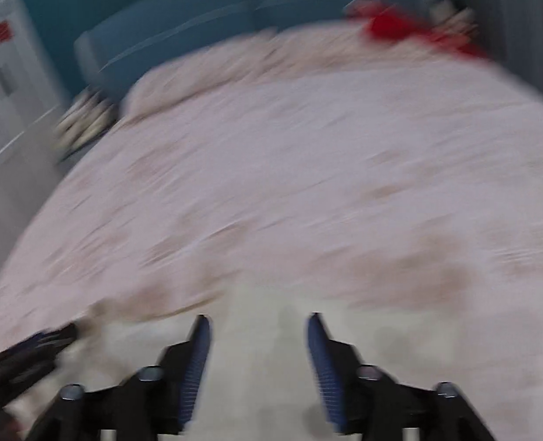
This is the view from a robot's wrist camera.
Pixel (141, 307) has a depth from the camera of 10.4 in.
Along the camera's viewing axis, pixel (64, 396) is 2.0 in out.
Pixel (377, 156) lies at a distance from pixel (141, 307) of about 14.2 in.
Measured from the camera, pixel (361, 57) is 32.8 in away.
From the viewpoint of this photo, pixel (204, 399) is 7.0 in away.
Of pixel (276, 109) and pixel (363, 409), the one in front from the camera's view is pixel (363, 409).
